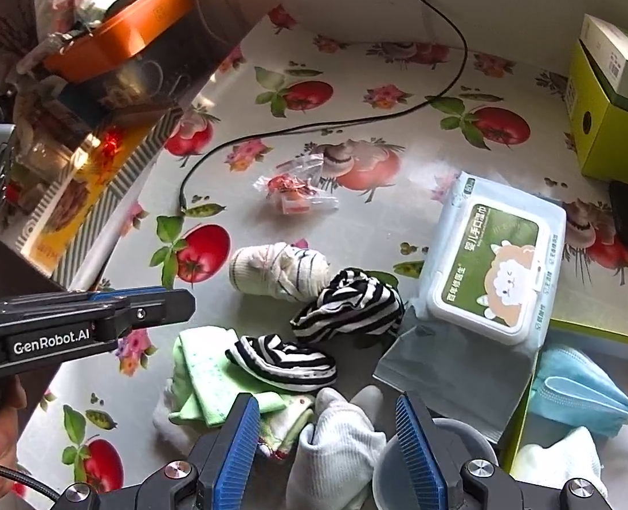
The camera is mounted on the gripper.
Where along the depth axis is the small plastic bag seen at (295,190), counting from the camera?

31.8 cm from the camera.

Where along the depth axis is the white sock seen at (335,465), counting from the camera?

17.9 cm from the camera.

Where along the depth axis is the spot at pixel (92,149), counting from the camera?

58.2 cm from the camera.

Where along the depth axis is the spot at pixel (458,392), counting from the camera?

19.3 cm from the camera.

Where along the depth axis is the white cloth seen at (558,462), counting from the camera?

14.6 cm from the camera.

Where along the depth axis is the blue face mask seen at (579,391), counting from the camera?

17.0 cm from the camera.

